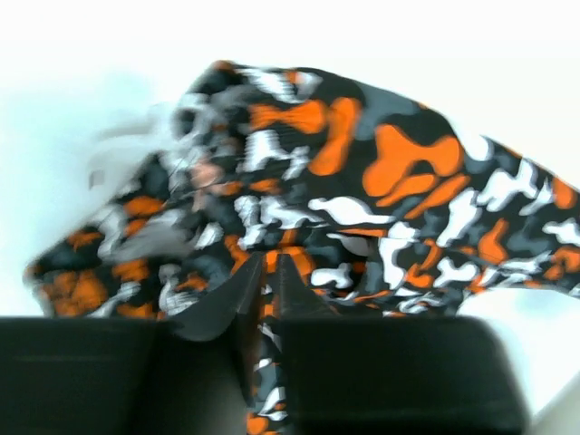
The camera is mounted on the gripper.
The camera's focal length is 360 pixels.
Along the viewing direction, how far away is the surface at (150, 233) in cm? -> 26
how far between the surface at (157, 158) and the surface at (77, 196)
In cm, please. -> 6
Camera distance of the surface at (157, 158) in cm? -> 24
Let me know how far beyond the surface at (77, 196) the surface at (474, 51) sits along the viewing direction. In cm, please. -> 4
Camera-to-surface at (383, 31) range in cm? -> 25
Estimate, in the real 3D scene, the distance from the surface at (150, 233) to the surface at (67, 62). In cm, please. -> 12
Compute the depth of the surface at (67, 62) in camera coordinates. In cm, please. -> 20
